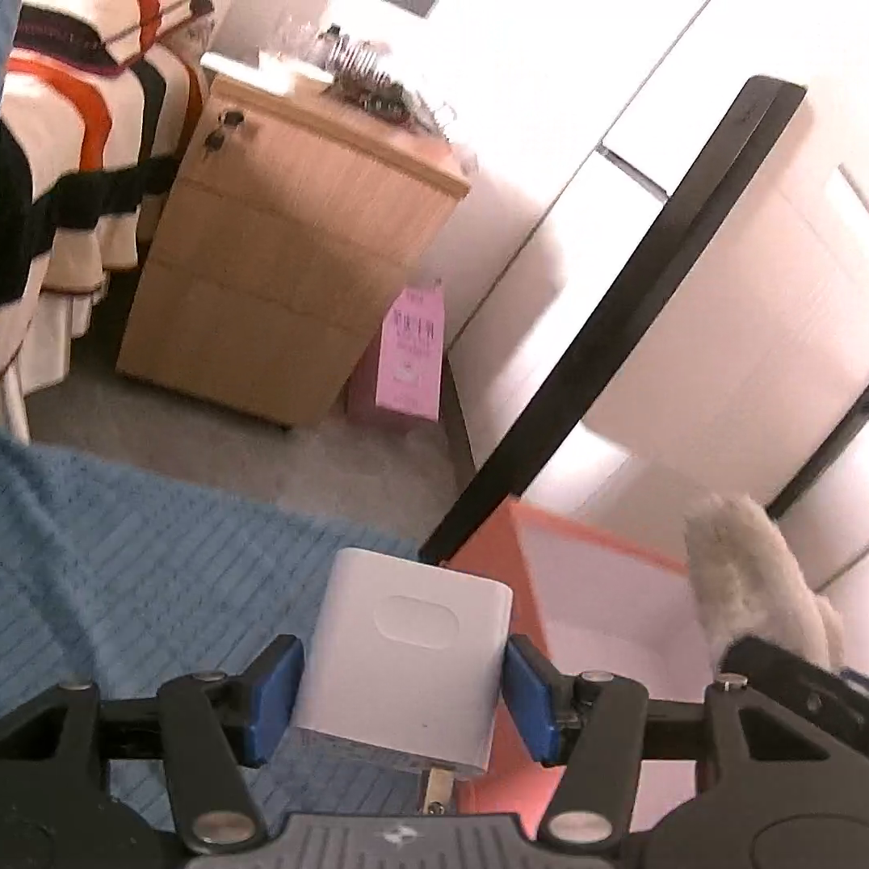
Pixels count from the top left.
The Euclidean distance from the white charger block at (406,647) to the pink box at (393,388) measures 116.3 cm.
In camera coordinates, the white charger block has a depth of 14.8 cm.
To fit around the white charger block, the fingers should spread 4.8 cm.
